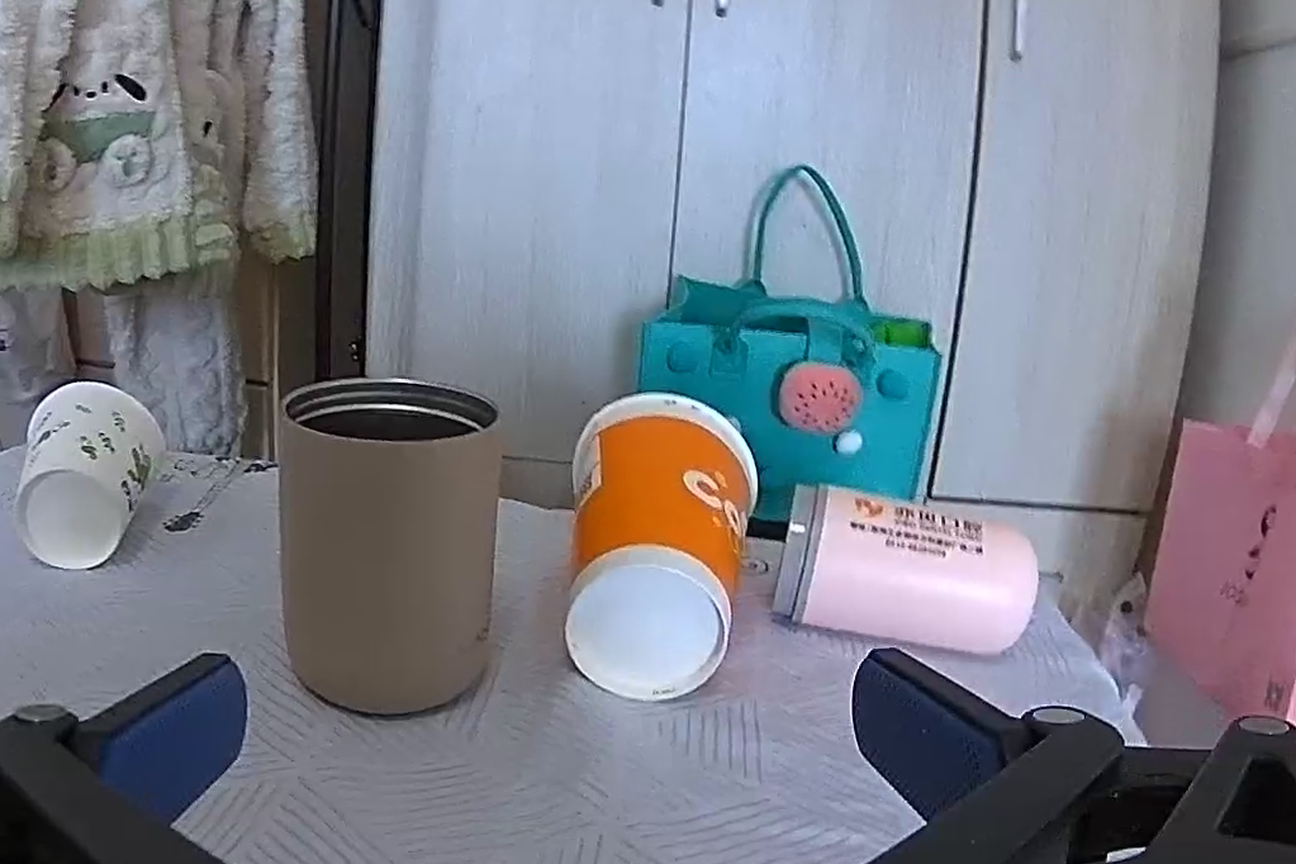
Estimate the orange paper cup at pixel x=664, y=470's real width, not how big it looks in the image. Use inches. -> 2.5 in
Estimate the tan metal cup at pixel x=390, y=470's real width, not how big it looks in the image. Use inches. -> 2.7 in
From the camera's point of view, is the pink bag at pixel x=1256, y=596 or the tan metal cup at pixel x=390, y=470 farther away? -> the pink bag
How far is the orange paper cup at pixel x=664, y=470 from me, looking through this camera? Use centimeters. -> 37.4 cm
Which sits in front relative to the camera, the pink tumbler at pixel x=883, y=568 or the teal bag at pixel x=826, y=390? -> the pink tumbler
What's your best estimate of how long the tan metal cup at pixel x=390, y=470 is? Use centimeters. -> 11.8 cm
